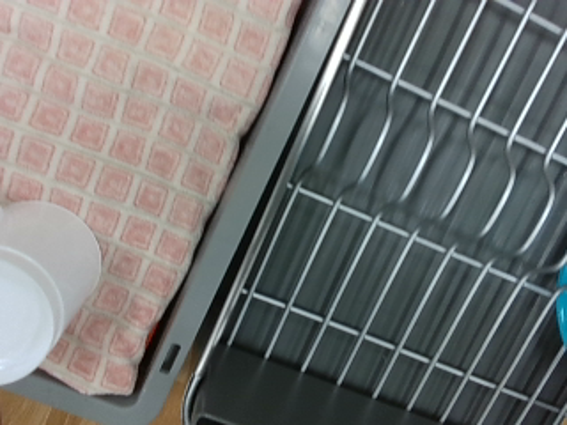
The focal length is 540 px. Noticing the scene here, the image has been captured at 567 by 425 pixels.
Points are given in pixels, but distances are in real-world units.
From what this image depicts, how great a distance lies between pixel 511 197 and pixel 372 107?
0.127m

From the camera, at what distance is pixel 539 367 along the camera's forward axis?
0.440 m

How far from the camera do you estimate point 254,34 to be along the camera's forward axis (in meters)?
0.299

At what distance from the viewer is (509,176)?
0.404m

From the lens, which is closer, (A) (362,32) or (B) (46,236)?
(B) (46,236)

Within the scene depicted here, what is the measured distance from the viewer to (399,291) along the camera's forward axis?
415 mm

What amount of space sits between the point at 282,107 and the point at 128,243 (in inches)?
4.94

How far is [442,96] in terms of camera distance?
0.385 m

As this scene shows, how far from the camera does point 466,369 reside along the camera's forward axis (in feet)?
1.428

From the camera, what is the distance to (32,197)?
1.039 feet

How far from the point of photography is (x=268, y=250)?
0.388 metres

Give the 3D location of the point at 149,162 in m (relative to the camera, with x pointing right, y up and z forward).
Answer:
(-0.084, 0.029, 0.318)

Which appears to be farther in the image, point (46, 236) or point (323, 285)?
point (323, 285)

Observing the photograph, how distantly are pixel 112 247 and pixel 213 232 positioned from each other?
0.068 meters

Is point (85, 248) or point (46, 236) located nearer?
point (46, 236)

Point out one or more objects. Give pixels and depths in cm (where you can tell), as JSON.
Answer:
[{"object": "cloth", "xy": [124, 124], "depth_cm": 31.8}, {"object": "plate", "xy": [560, 301]}]

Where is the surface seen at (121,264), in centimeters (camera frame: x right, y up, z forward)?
(-10.4, -3.2, 33.0)

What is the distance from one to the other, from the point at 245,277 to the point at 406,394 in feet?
0.641
